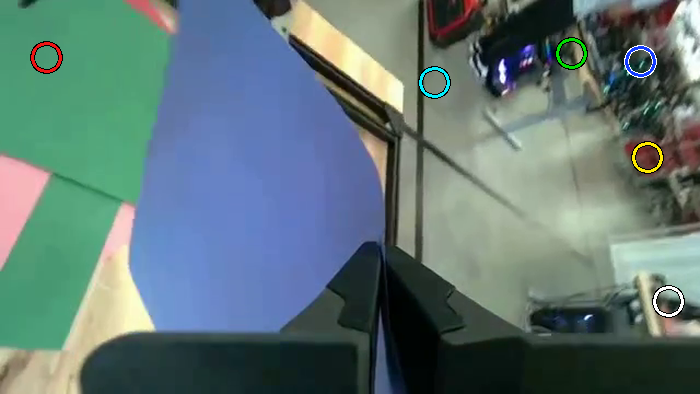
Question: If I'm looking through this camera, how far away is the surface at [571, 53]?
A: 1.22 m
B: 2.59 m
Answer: B

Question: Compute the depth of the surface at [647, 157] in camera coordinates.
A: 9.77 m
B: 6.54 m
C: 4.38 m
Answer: C

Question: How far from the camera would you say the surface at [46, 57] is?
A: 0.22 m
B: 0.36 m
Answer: B

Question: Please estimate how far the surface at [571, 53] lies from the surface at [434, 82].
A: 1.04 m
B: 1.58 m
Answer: A

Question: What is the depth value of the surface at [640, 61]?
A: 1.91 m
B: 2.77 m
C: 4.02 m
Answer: B

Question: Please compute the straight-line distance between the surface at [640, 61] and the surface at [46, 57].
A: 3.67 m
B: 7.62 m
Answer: A

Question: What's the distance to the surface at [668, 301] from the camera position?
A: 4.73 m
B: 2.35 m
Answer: B

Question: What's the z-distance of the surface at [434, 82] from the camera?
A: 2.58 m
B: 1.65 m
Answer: A

